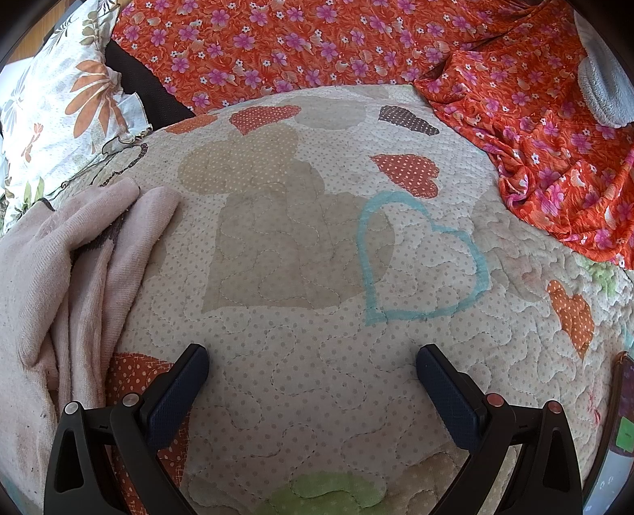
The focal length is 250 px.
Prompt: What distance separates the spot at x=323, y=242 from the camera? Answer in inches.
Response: 5.7 inches

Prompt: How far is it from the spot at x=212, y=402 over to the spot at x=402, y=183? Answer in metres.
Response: 0.186 metres

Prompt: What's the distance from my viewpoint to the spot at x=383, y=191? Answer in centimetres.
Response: 17.2 centimetres

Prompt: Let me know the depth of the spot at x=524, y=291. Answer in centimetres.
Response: 11.7 centimetres

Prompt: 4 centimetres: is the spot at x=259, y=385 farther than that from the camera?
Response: yes

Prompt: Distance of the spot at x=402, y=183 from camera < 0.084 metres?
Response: no

